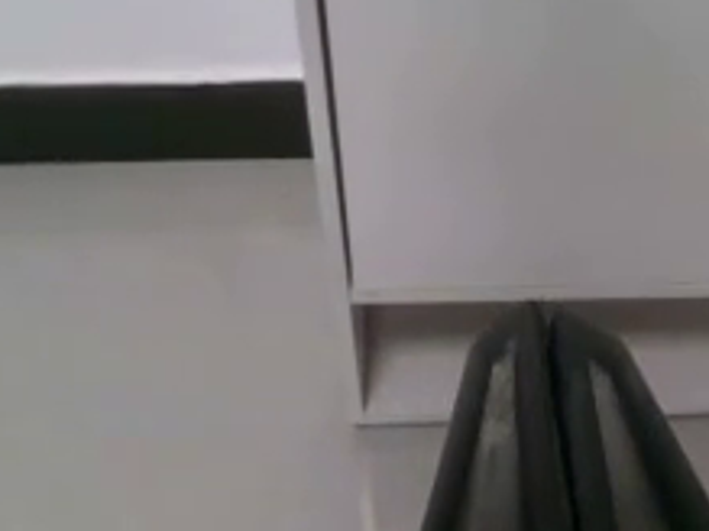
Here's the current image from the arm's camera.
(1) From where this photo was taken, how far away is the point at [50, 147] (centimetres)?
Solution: Around 74.2 cm
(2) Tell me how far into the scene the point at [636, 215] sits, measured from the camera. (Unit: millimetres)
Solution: Around 489 mm
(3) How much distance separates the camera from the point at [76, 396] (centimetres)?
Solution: Around 64.5 cm
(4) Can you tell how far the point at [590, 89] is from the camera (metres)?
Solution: Around 0.436 m
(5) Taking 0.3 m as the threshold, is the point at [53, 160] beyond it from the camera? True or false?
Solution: True
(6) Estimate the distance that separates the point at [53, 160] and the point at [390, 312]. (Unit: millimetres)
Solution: Around 268 mm
